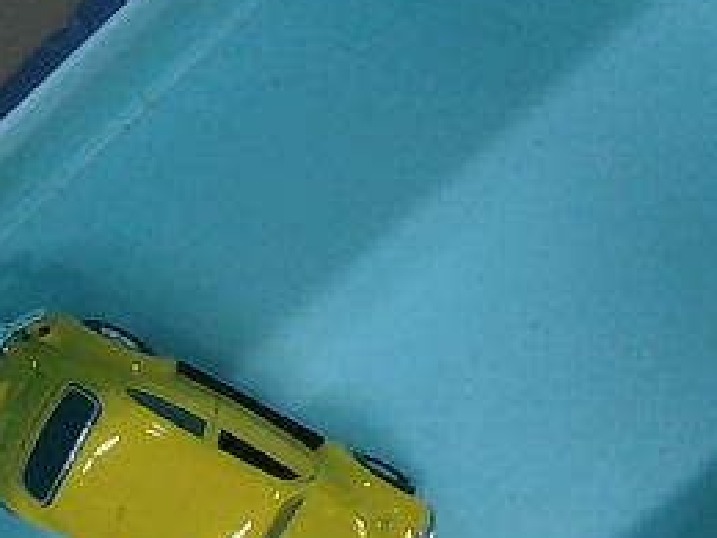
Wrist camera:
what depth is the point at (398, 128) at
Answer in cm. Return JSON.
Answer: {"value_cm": 29.9}
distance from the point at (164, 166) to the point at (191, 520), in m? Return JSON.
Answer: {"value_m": 0.081}
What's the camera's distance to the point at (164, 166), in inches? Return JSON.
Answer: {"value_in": 11.6}
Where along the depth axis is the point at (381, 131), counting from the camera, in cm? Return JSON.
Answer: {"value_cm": 29.9}
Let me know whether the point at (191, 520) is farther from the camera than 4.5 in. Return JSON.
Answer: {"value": true}
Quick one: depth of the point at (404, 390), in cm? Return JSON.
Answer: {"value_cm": 31.0}
